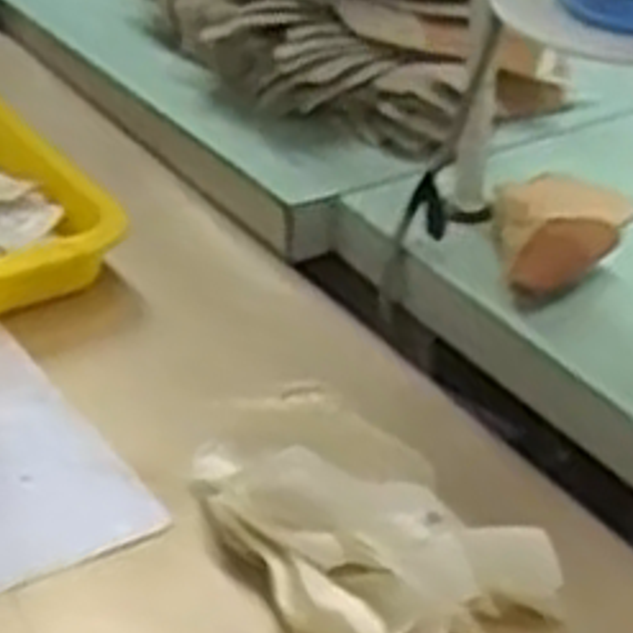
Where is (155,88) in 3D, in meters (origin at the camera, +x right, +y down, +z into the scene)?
(-0.106, -0.150, 1.067)

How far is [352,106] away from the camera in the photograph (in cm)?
94.7

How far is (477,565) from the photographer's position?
25.96 inches

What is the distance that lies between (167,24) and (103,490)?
0.405m

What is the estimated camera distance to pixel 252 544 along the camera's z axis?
0.688 m

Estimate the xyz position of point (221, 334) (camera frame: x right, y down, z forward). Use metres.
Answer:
(-0.050, 0.010, 0.847)

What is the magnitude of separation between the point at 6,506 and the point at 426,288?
0.268 meters

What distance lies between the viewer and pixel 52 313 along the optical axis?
84.8 centimetres

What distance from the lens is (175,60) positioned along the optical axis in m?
1.064

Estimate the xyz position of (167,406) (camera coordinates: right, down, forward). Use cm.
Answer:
(-7.4, 4.5, 79.8)

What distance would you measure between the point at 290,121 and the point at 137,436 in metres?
0.269

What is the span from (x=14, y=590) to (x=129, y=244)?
270 millimetres

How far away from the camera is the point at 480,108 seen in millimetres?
843

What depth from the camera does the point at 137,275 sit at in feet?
2.908

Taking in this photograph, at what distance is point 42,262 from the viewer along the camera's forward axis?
32.74 inches

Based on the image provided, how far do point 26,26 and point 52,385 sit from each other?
391mm

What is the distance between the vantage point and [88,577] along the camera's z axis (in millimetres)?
694
